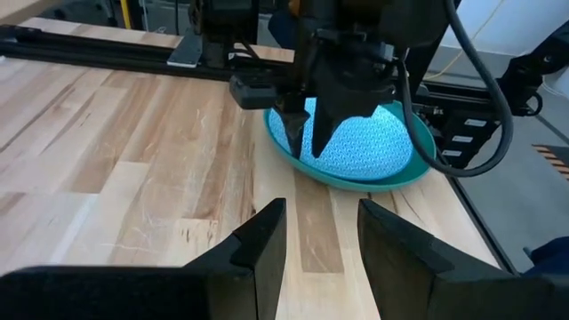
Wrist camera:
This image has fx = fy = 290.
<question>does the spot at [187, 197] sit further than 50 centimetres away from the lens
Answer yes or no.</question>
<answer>no</answer>
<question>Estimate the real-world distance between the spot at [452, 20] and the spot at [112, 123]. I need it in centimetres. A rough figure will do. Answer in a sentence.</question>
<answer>Going straight from the spot at [452, 20] to the spot at [112, 123] covers 42 centimetres.</answer>
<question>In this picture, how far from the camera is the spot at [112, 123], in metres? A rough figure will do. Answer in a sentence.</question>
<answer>The estimated depth of the spot at [112, 123] from the camera is 0.40 metres.</answer>
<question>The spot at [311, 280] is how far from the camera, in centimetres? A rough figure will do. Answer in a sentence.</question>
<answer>The spot at [311, 280] appears at a camera distance of 28 centimetres.</answer>
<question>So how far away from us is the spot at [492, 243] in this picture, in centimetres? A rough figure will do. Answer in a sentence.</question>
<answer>The spot at [492, 243] has a depth from the camera of 35 centimetres.</answer>
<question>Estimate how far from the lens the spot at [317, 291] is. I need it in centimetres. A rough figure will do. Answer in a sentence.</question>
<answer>The spot at [317, 291] has a depth from the camera of 28 centimetres.</answer>
